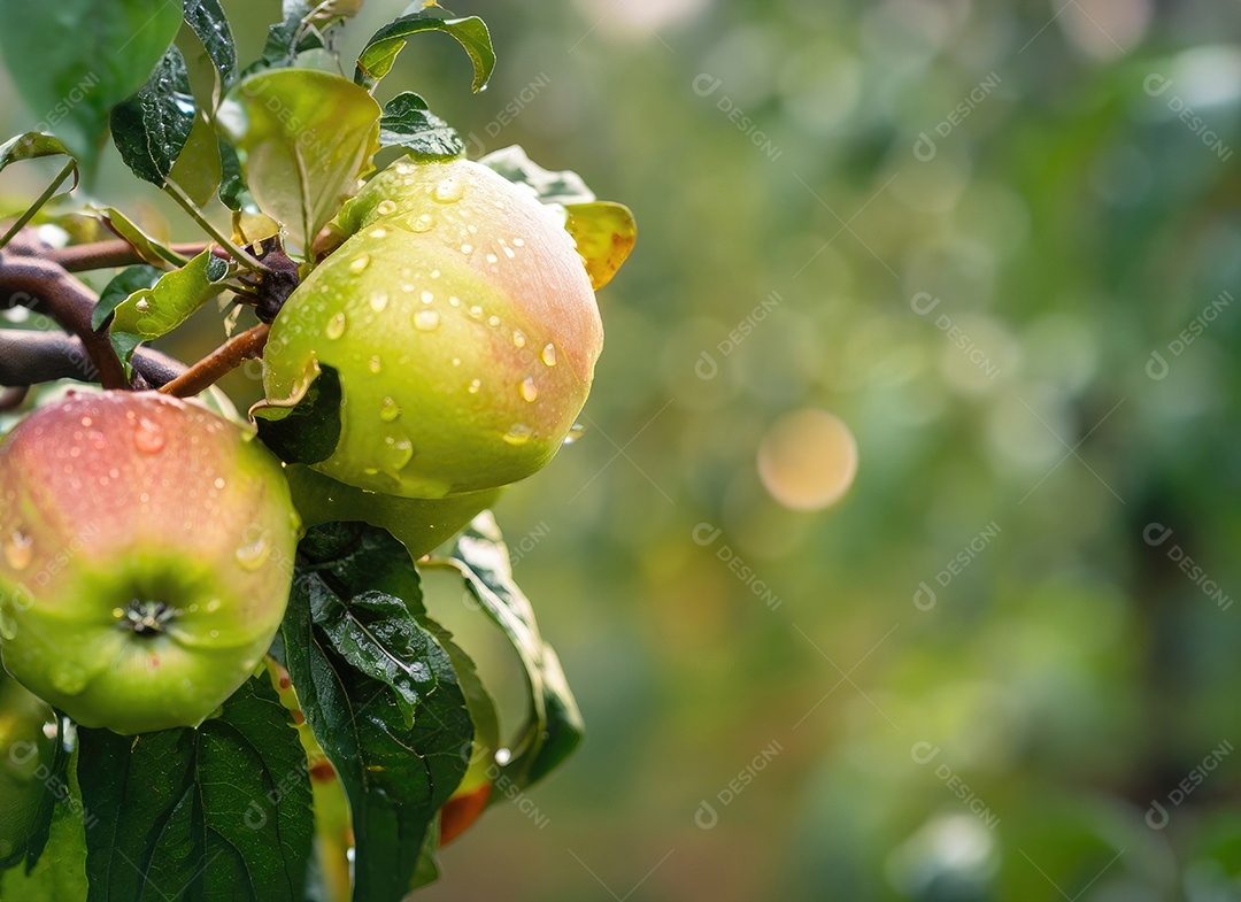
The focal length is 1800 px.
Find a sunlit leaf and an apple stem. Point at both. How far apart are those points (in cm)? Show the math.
Sunlit leaf: pixel (300, 143), depth ≈ 35.5 cm
Apple stem: pixel (218, 362), depth ≈ 37.4 cm
Offset across the image ≈ 4.7 cm
Depth offset = 37.4 - 35.5 = 1.9 cm
Total distance = sqrt(offset across the image^2 + depth offset^2) = sqrt(4.7^2 + 1.9^2) = 5.1 cm
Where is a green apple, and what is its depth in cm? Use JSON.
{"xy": [442, 334], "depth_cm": 35.1}
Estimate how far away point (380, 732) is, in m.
0.392
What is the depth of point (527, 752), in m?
0.482
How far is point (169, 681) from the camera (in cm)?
33.9
